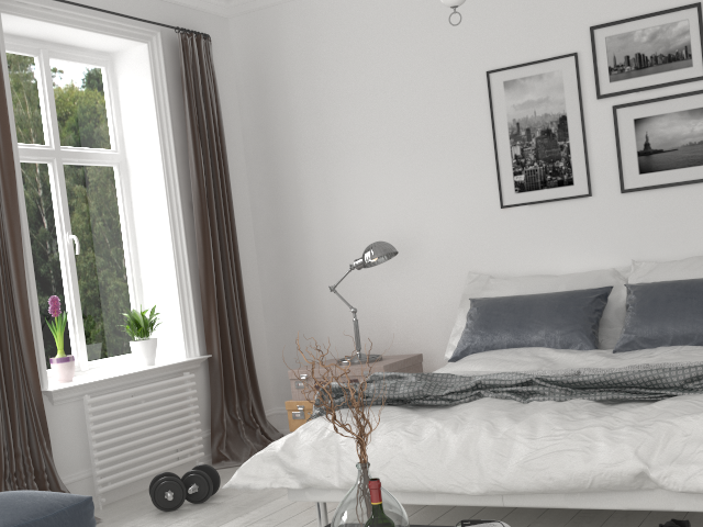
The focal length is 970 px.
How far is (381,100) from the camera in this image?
242 inches

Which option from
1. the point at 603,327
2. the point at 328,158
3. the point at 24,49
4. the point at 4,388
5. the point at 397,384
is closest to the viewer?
the point at 397,384

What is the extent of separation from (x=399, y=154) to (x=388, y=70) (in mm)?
521

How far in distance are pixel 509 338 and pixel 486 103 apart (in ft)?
5.00

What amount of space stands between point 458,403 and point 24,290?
2240 millimetres

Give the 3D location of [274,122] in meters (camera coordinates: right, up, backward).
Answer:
(-0.52, 0.94, -6.56)

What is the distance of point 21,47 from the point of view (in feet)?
18.1

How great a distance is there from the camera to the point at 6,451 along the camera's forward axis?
460 cm

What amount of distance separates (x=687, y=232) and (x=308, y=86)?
102 inches

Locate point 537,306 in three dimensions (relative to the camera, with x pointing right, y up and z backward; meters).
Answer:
(0.99, -0.23, -5.16)

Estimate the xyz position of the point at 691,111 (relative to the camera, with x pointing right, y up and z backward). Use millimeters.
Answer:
(1816, 810, -5249)

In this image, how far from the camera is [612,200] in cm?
549

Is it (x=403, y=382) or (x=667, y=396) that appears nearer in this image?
(x=667, y=396)

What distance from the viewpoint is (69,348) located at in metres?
5.60

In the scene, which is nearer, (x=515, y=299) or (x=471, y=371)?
(x=471, y=371)

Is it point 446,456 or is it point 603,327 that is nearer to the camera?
point 446,456

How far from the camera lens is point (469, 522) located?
273cm

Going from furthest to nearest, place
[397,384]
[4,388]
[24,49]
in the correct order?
1. [24,49]
2. [4,388]
3. [397,384]

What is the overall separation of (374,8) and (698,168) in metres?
2.22

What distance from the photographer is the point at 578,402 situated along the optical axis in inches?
142

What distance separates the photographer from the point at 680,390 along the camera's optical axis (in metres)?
3.51

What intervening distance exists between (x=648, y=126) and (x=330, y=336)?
2.40m

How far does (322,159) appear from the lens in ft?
21.0
